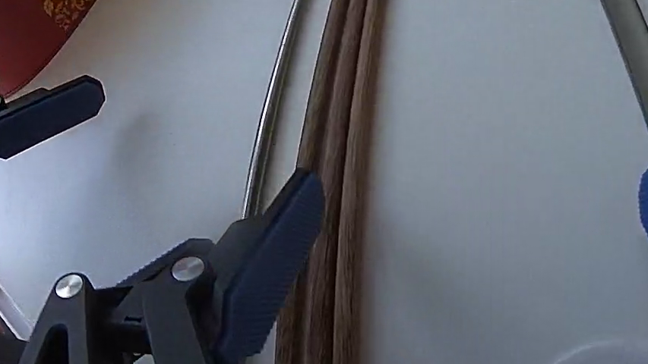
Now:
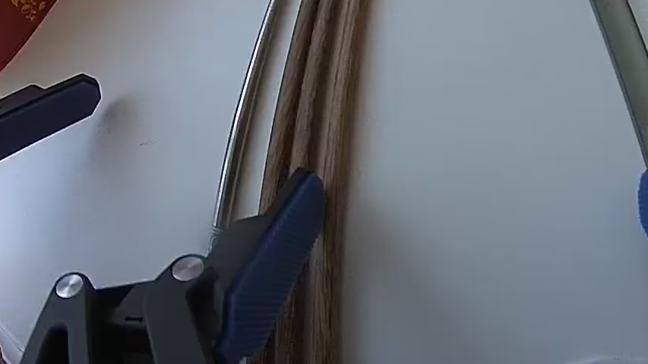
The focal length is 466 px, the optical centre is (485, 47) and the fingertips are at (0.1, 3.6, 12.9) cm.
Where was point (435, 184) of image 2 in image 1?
[451, 180]
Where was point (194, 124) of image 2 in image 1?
[221, 127]
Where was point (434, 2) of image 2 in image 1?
[451, 6]
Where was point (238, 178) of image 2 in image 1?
[265, 176]
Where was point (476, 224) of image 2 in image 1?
[490, 216]
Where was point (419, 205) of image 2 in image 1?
[435, 200]
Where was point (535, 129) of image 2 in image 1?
[549, 122]
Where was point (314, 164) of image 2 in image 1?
[339, 162]
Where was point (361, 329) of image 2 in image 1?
[382, 318]
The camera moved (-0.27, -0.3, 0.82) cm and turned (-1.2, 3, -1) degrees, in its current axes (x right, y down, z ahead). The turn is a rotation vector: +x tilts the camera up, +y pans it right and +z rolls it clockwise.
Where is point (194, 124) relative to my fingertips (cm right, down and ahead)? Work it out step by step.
Same point in image 1: (221, 127)
Lens distortion: too large to triangulate
Depth ~ 13.2 cm
Right of the camera ~ -9.7 cm
Down from the camera ~ 2.6 cm
From the fingertips = (right, down, depth) - fingertips = (-9.7, 2.6, 13.2) - (0.1, 3.6, 12.9) = (-9.8, -1.0, 0.3) cm
Is that point where the fingertips would close? no
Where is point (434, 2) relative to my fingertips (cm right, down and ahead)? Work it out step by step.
Same point in image 1: (451, 6)
Lens distortion: small
Corrected for the turn = (451, 6) rotated by (1.2, -3, 1) degrees = (427, -5)
Disparity in x = 427 - 434 = -7 px, too small to triangulate
Depth ~ 14.6 cm
Right of the camera = (x - centre x) * depth / focal length = (434 - 485) * 14.6 / 466 = -1.6 cm
Down from the camera = (y - centre y) * depth / focal length = (2 - 47) * 14.6 / 466 = -1.4 cm
From the fingertips = (right, down, depth) - fingertips = (-1.6, -1.4, 14.6) - (0.1, 3.6, 12.9) = (-1.7, -5.0, 1.7) cm
Is that point where the fingertips would close? no
